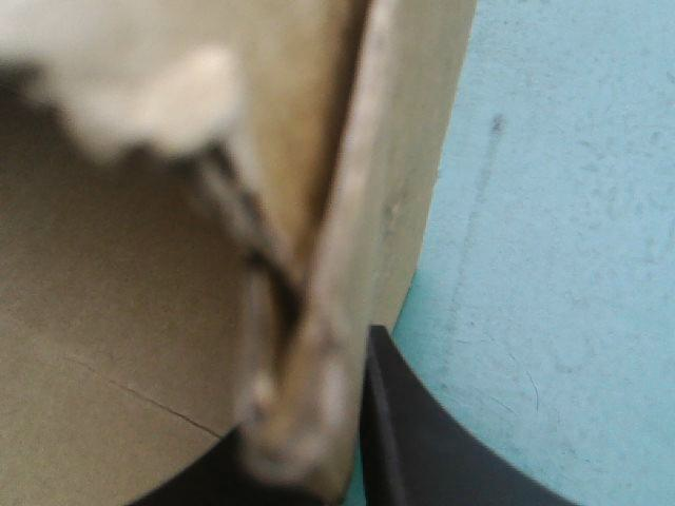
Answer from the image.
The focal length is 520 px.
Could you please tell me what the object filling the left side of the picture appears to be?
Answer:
A brown cardboard box
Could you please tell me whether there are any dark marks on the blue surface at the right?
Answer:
Yes, there are some dark marks on the blue surface.
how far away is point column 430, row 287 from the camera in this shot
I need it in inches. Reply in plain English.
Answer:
The estimated depth of point column 430, row 287 from the camera is 8.8 in.
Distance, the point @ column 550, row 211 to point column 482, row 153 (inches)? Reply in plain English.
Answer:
The direct distance between the point @ column 550, row 211 and point column 482, row 153 works out to 1.6 in.
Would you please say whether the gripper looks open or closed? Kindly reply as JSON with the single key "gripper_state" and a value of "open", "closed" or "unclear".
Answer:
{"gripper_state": "unclear"}
